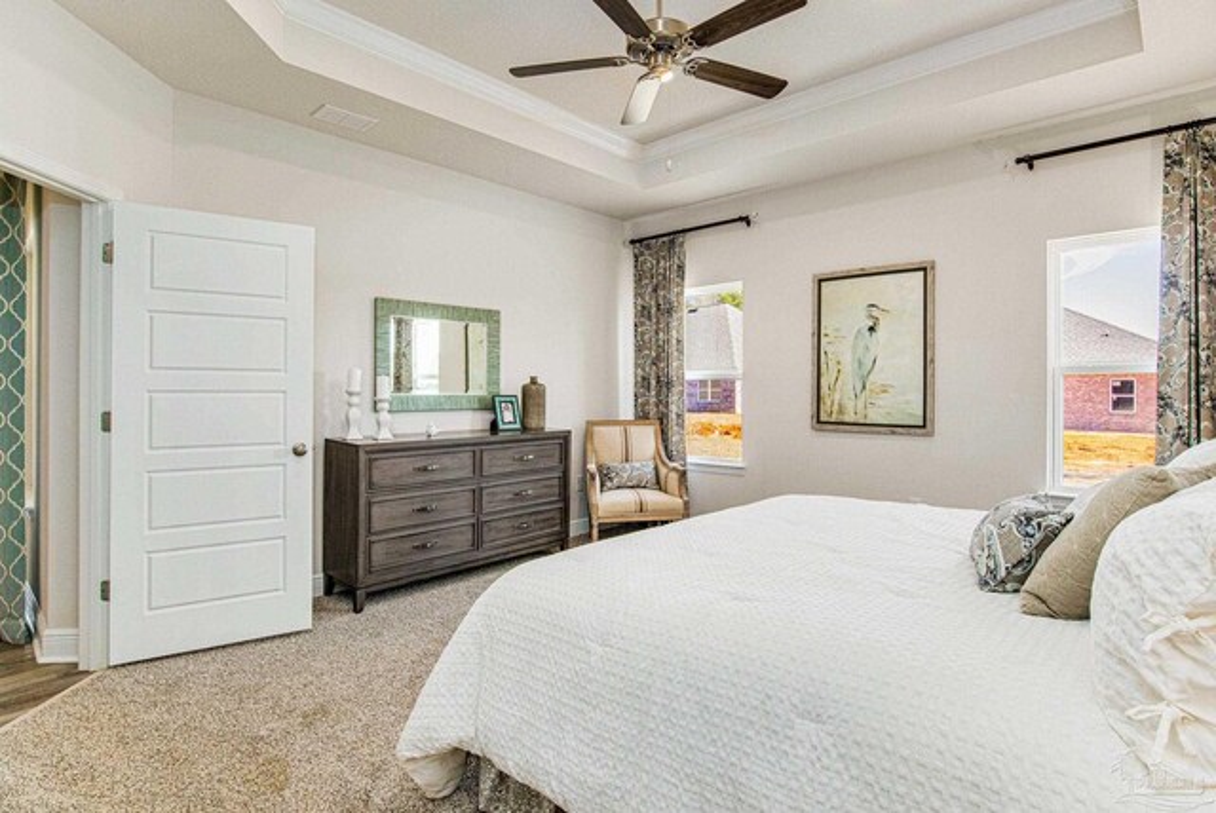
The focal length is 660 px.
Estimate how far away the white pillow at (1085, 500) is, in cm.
193.7
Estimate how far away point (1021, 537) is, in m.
1.746
